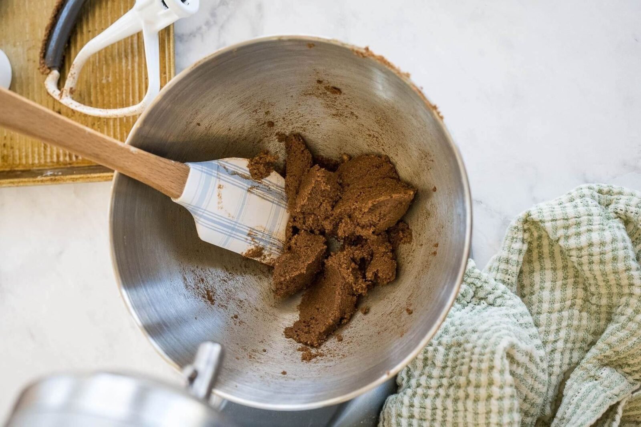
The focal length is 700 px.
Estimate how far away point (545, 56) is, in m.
0.49
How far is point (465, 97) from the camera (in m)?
0.49
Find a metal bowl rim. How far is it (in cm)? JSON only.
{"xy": [460, 273], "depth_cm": 37.2}
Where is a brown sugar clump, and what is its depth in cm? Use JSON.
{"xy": [345, 220], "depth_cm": 43.5}
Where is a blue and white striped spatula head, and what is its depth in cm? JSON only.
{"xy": [238, 207], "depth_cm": 44.6}
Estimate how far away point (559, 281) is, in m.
0.47
